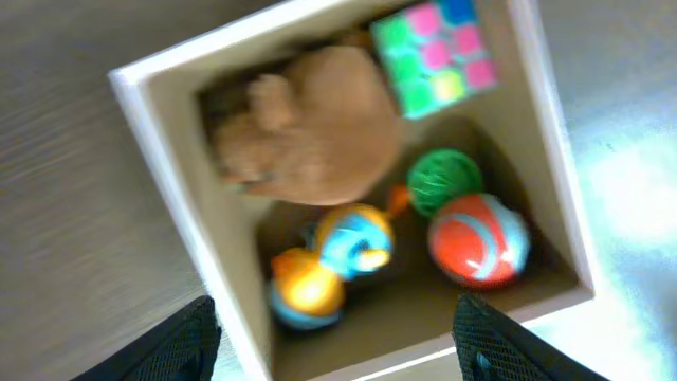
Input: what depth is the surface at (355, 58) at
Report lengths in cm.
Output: 16.5 cm.
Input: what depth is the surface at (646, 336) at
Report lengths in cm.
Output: 29.2 cm.
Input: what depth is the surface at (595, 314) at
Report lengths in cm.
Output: 28.8 cm.
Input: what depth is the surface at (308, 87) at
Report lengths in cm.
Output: 16.7 cm.
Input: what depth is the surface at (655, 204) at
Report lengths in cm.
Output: 27.3 cm.
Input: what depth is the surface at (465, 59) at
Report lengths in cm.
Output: 19.6 cm.
